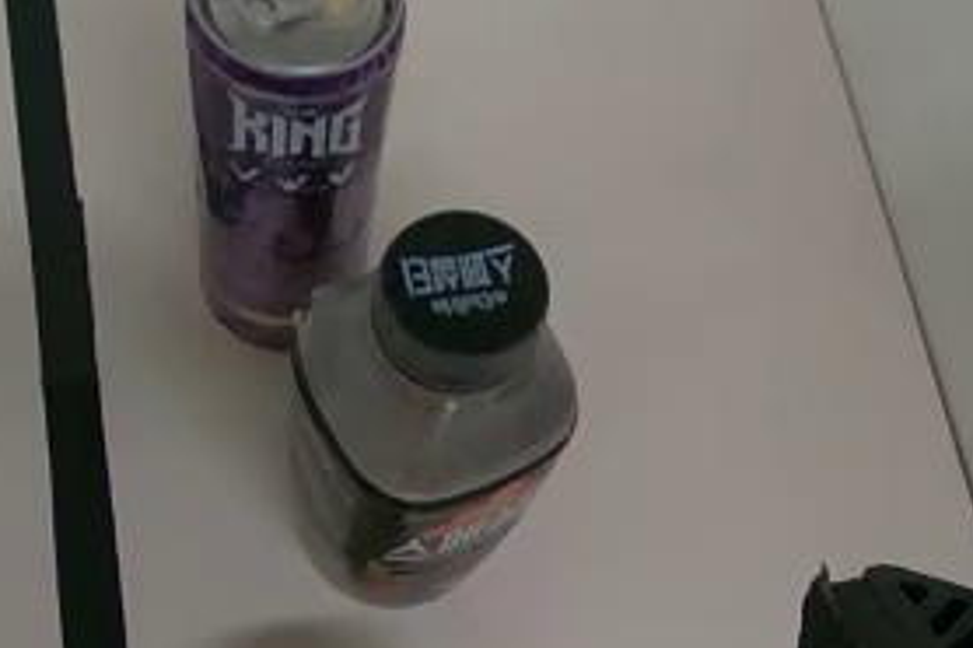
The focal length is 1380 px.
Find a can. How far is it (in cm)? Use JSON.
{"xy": [295, 8], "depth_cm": 34.9}
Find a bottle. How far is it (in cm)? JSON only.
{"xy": [435, 418], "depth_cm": 33.1}
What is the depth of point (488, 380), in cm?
31.9
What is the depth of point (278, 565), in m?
0.457
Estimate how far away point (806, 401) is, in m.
0.501
